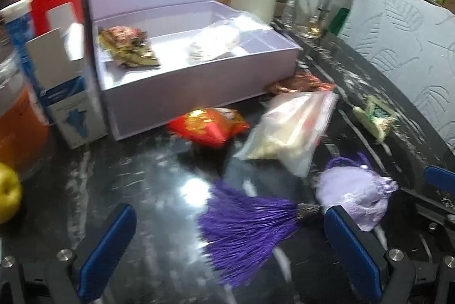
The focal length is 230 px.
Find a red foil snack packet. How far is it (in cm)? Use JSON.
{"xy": [211, 127], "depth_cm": 17.8}
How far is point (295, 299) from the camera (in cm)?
12.6
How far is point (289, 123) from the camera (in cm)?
20.0
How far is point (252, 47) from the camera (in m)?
0.333
